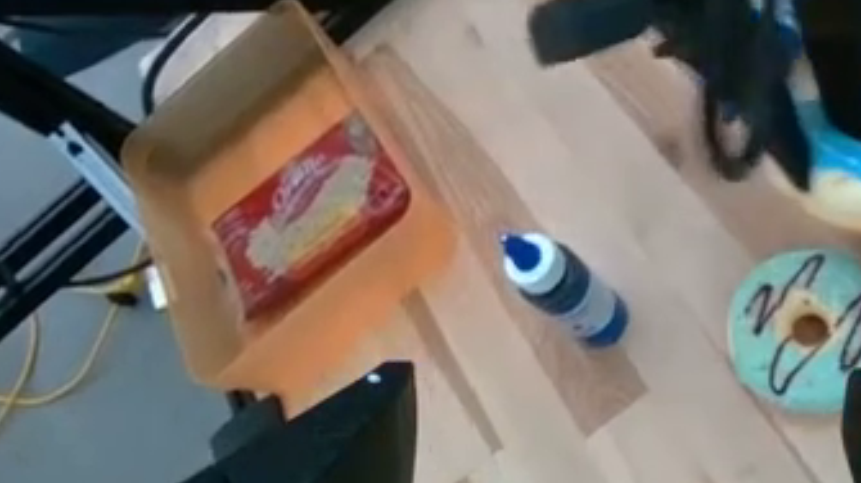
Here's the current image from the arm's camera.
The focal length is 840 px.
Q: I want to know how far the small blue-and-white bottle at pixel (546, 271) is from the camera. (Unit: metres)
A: 0.405 metres
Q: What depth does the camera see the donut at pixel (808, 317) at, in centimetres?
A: 41.7 centimetres
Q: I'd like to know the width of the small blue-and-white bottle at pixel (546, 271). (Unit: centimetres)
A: 3.1 centimetres
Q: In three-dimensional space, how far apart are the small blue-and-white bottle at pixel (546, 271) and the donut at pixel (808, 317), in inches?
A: 5.3 inches
